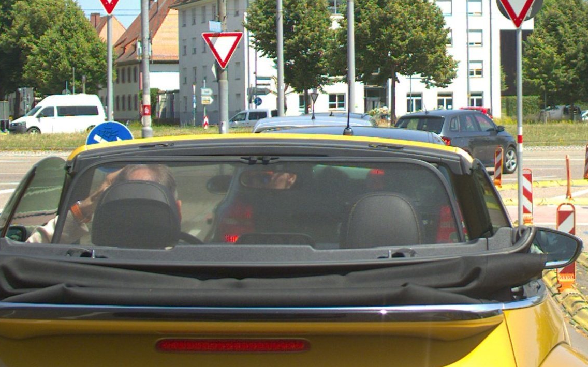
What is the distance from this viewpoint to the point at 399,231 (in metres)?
4.64

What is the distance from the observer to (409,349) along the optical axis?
338cm

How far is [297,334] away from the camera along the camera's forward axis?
365 cm

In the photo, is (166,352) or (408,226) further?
(408,226)

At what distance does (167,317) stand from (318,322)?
0.31 metres

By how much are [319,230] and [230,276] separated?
0.80m

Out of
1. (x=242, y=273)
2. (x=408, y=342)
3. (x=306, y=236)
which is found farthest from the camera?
(x=306, y=236)

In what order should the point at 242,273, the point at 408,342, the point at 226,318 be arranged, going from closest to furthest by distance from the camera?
the point at 408,342 → the point at 226,318 → the point at 242,273

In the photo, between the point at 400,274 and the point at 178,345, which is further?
the point at 400,274

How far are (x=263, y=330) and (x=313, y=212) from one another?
41.7 inches

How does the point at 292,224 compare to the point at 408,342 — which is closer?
the point at 408,342

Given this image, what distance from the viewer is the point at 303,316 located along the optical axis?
12.1 ft

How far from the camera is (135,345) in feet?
11.3

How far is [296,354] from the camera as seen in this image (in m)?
3.44

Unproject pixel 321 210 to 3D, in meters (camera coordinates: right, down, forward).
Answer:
(0.07, 0.07, 4.67)

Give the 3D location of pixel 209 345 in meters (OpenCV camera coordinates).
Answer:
(-0.16, 0.31, 3.44)

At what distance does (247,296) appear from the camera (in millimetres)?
3701

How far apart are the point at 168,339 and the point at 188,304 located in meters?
0.12

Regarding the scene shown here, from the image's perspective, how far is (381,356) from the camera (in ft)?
11.2

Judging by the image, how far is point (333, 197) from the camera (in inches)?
184

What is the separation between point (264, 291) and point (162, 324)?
11.1 inches

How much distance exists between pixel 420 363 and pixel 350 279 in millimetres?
363

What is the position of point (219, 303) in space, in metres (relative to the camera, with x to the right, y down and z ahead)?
(-0.15, 0.25, 3.69)
